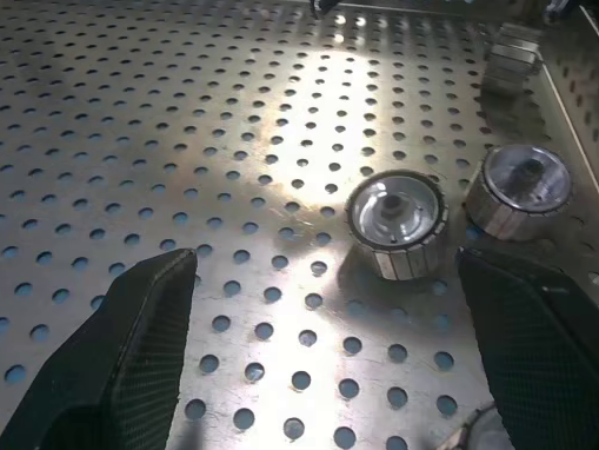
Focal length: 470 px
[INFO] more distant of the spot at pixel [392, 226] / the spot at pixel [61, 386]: The spot at pixel [392, 226].
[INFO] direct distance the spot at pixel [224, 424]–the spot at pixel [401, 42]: 26.4 cm.
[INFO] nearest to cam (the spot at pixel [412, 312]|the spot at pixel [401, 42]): The spot at pixel [412, 312].
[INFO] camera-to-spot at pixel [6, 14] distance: 32.0 cm.
